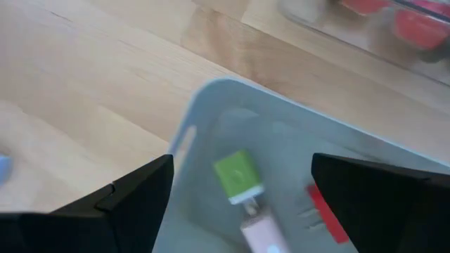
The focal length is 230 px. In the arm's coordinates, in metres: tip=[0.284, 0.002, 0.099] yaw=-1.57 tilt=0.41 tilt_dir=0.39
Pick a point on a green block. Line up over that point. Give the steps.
Green block: pixel (238, 172)
Going straight down, the gripper lands at: (254, 147)
Gap right in the image ~ -0.012 m
Gap up in the image ~ -0.018 m
Image right, in the arm's axes = (cos(yaw), sin(yaw)) = (cos(-1.57), sin(-1.57)) = (0.001, -1.000)
Image up, in the arm's axes = (-sin(yaw), cos(yaw)) = (1.000, 0.001)
Move = gap right * image right + gap up * image up = -0.012 * (0.001, -1.000) + (-0.018) * (1.000, 0.001) = (-0.018, 0.012) m
Target = tip + move = (0.284, 0.002) + (-0.018, 0.012) = (0.266, 0.014) m
Distance to move = sqrt((-0.018)**2 + 0.012**2) = 0.022 m
Lined up before moving (within 0.02 m)? 0.022 >= 0.02, so no
